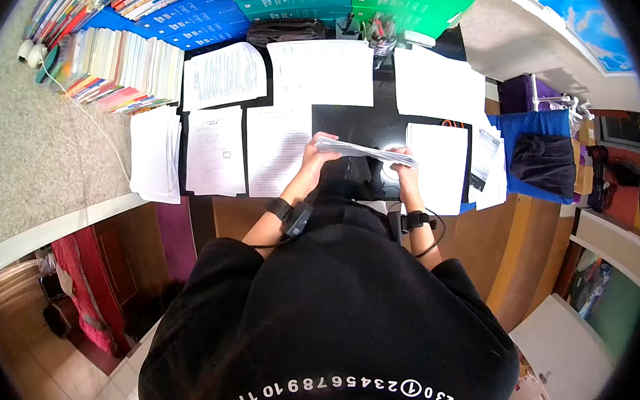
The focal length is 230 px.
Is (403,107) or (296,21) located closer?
(296,21)

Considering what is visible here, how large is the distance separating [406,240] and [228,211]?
1.270m

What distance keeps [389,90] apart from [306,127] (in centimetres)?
29.0

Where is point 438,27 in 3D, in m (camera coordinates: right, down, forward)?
(0.381, -0.535, 0.496)

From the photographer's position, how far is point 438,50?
586 mm

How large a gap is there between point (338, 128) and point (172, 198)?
63.9cm

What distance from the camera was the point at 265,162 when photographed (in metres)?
0.715

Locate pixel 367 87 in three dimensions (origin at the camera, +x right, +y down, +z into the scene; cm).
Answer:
(15.0, -34.7, 64.1)

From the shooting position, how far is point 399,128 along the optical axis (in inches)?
26.31

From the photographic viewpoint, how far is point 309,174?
46.5 centimetres

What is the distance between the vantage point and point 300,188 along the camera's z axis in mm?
464

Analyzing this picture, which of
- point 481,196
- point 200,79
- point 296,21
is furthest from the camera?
point 481,196

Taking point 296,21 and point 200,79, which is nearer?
point 296,21

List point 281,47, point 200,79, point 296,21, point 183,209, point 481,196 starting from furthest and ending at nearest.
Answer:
point 183,209 > point 481,196 > point 200,79 > point 281,47 > point 296,21

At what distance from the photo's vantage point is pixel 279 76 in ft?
2.121

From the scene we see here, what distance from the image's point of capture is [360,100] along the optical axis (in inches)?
25.65

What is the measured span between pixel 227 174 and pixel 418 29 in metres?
0.796

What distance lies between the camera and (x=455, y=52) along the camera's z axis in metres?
0.582

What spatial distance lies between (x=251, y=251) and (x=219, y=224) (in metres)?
1.255

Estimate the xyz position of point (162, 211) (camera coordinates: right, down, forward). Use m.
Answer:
(-1.244, 0.093, 1.510)

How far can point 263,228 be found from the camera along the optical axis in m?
0.413

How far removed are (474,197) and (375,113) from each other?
2.348 feet

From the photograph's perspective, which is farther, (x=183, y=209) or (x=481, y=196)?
(x=183, y=209)
